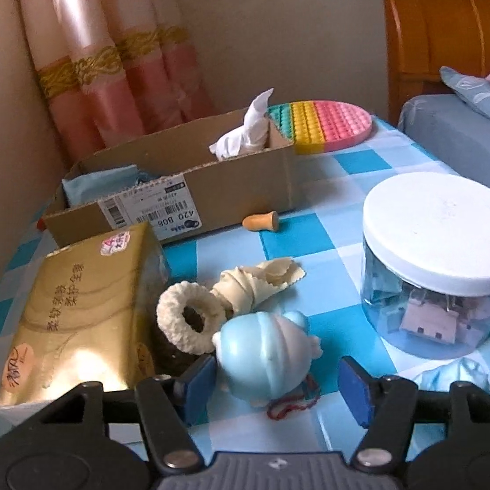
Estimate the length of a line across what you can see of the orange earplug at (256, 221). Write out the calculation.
True size ≈ 3.3 cm
Edge pixels: (241, 222), (278, 221)
Apparent size = √((278 − 241)² + (222 − 221)²) = 37 px
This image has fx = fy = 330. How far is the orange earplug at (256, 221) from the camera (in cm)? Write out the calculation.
Depth = focal length × true size ÷ apparent size = 330 × 3.3 ÷ 37 = 29.4 cm
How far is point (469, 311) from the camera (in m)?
0.144
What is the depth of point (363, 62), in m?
0.962
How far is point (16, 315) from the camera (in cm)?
25.5
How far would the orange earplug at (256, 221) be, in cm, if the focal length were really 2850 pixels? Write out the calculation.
Depth = focal length × true size ÷ apparent size = 2850 × 3.3 ÷ 37 = 254.2 cm
